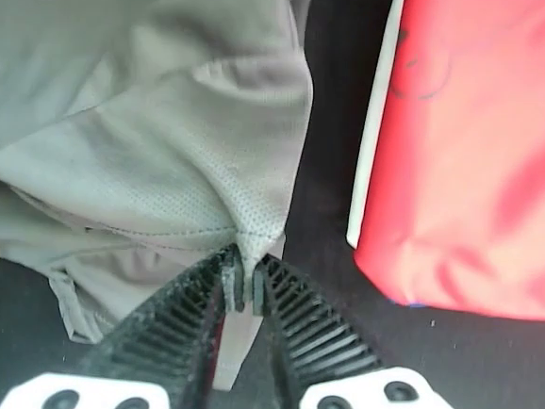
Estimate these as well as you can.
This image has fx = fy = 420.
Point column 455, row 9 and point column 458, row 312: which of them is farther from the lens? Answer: point column 458, row 312
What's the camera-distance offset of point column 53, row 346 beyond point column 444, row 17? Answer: 8.4 centimeters
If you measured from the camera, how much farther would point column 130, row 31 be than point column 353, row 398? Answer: 11.5 centimeters
